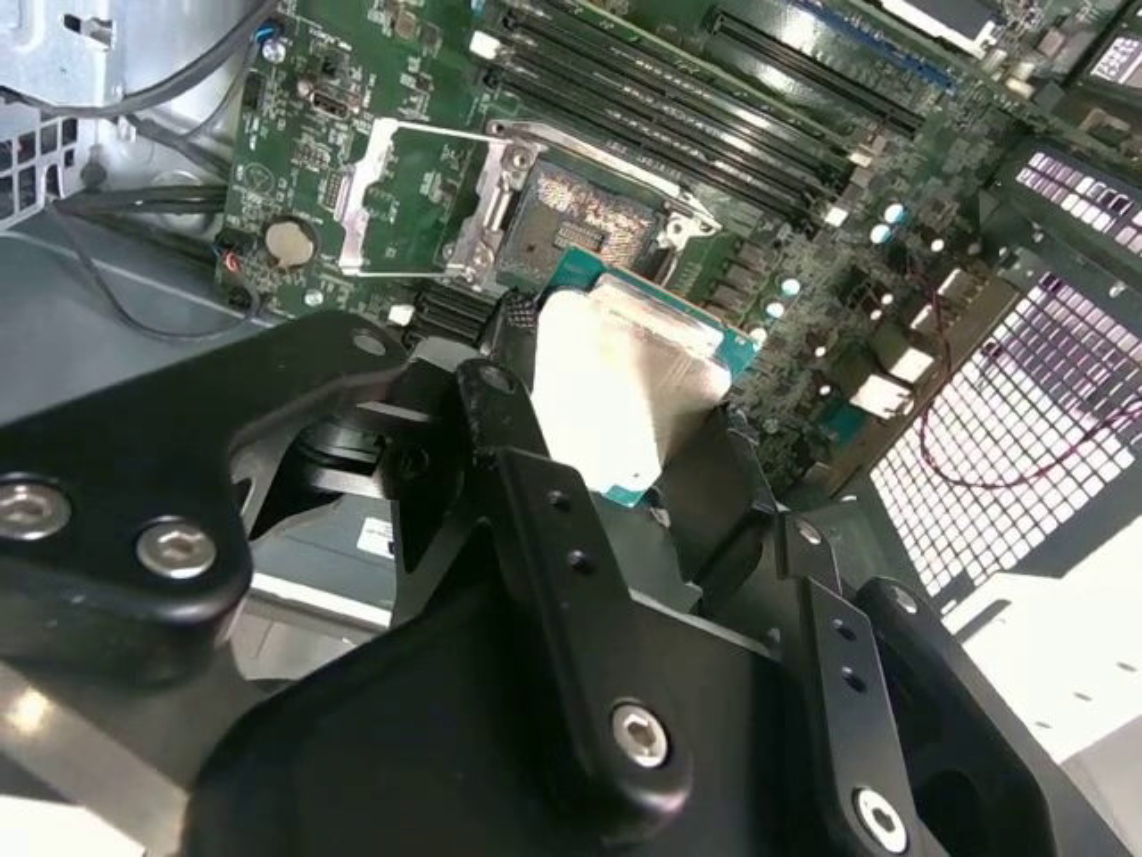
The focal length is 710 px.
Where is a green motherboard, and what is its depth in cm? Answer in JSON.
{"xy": [782, 161], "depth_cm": 28.1}
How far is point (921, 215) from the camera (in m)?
0.29
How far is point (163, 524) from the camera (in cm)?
6.1
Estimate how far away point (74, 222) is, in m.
0.31
